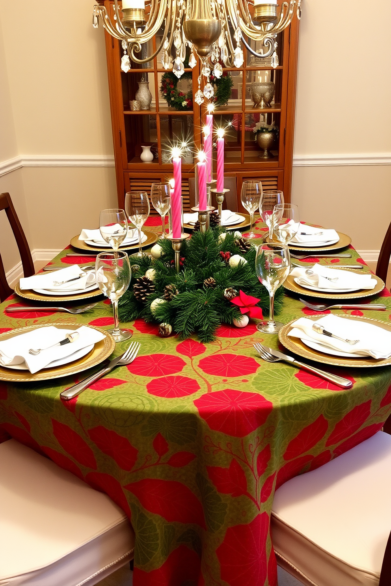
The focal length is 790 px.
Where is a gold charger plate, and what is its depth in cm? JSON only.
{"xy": [334, 296], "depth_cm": 229.6}
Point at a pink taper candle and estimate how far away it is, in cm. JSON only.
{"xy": [177, 198], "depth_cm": 212.8}
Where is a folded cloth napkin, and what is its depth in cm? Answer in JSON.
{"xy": [332, 274], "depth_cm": 239.9}
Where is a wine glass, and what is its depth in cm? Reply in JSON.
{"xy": [271, 277], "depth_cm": 204.8}
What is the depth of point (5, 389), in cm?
191.8
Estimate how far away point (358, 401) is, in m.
1.876
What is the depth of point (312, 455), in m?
1.945
